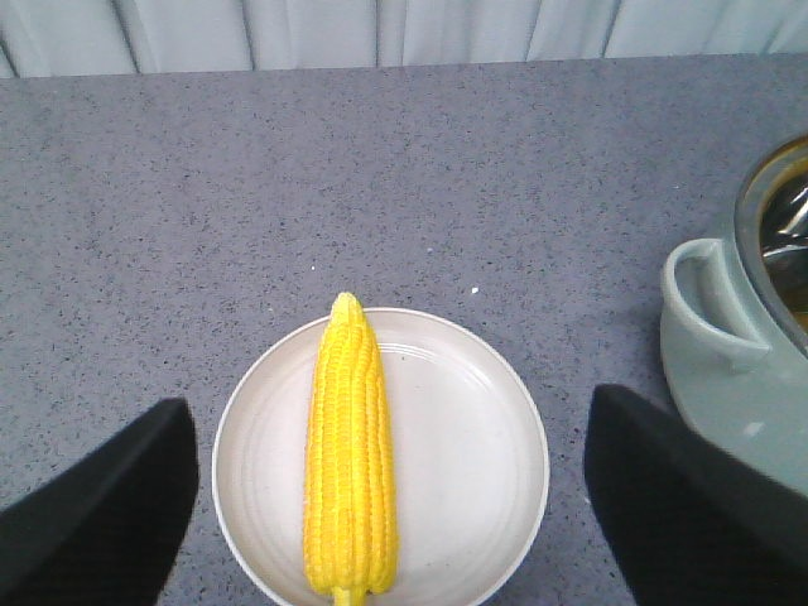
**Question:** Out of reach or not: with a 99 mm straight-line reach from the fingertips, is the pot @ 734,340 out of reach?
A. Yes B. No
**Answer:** A.

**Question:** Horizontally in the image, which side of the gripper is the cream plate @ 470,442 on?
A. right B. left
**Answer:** A.

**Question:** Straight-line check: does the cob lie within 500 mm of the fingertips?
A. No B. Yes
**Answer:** B.

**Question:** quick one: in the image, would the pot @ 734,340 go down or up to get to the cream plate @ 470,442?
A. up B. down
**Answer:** B.

